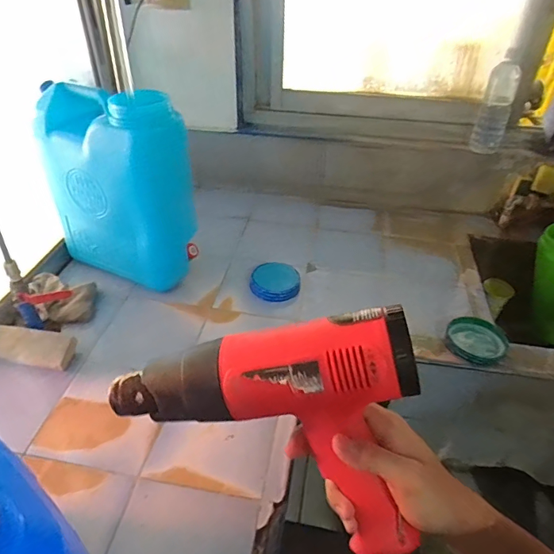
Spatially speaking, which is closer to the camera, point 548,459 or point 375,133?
point 548,459

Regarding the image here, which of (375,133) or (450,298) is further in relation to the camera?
(375,133)

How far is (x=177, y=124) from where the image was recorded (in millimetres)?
890

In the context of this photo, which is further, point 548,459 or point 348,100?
point 348,100

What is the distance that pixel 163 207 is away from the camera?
3.071 ft

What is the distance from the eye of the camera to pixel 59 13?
103.9 centimetres

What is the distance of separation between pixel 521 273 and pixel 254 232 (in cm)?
78.2

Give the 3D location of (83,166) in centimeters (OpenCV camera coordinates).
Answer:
(-38.8, -22.2, 89.6)

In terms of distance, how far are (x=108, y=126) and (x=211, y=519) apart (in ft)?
2.29

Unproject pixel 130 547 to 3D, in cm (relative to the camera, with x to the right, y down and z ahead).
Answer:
(-20.4, 37.6, 62.1)

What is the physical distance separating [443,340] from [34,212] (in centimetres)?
95.1

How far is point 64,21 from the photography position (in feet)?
3.48

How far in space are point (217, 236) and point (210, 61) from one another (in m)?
0.49

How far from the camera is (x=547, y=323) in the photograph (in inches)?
51.47

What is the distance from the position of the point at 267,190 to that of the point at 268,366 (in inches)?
44.76

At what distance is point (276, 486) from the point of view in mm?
708

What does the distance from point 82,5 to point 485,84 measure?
1.06 metres

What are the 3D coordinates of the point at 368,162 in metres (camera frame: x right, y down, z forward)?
(0.299, -0.375, 1.458)

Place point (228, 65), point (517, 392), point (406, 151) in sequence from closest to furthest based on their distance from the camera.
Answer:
point (517, 392), point (228, 65), point (406, 151)

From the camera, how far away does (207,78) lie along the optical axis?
4.214 feet

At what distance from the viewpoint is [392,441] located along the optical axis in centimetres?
34.6

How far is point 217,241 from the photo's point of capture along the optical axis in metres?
1.23

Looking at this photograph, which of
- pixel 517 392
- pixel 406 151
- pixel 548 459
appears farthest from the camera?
pixel 406 151
